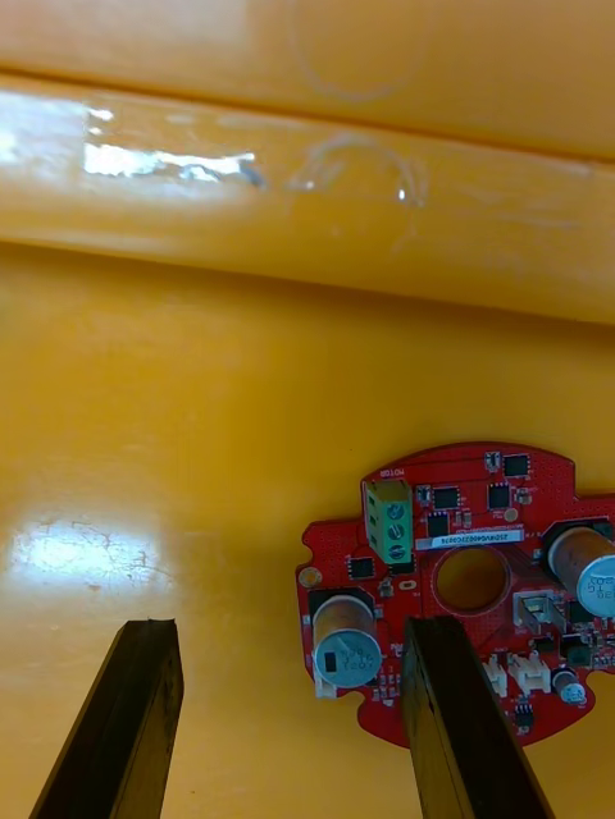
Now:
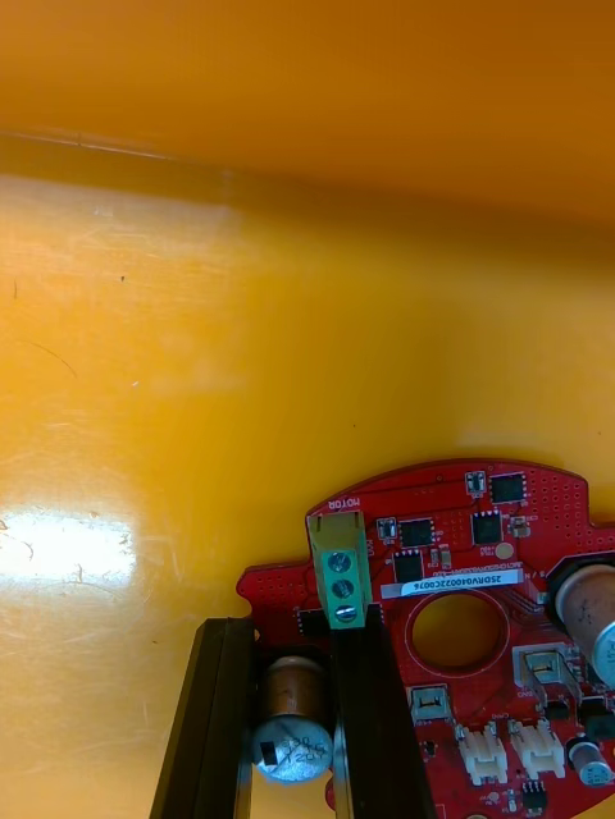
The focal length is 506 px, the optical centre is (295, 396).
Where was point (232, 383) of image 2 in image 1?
[261, 417]
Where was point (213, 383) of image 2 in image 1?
[248, 417]
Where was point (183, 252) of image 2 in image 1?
[229, 326]
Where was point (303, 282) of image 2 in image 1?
[313, 346]
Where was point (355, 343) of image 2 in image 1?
[351, 389]
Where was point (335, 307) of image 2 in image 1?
[336, 363]
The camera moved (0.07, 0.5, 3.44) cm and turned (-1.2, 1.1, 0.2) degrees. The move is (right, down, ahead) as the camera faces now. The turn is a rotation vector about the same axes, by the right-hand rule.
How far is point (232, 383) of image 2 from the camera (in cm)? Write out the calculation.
Match in image 1: (261, 417)
Lens distortion: small
Corrected for the turn = (261, 417) rotated by (1.2, -1.1, -0.2) degrees = (251, 407)
Parallax in y = 407 - 383 = 24 px
Pixels from centre = 407 - 396 = 11 px
Depth = (focal length * move down - pixels from centre * move ahead) / parallax = (506 * 0.5 - 11 * 3.44) / 24 = (253 - 37.84) / 24 = 215.16 / 24 = 9.0 cm
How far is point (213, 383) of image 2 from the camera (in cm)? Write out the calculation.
Match in image 1: (248, 417)
Lens distortion: small
Corrected for the turn = (248, 417) rotated by (1.2, -1.1, -0.2) degrees = (238, 407)
Parallax in x = 238 - 213 = 25 px
Pixels from centre = 238 - 295 = -57 px
Depth = (focal length * move right - pixels from centre * move ahead) / parallax = (506 * 0.07 - (-57) * 3.44) / 25 = (35.42 - (-196.08)) / 25 = 231.5 / 25 = 9.3 cm
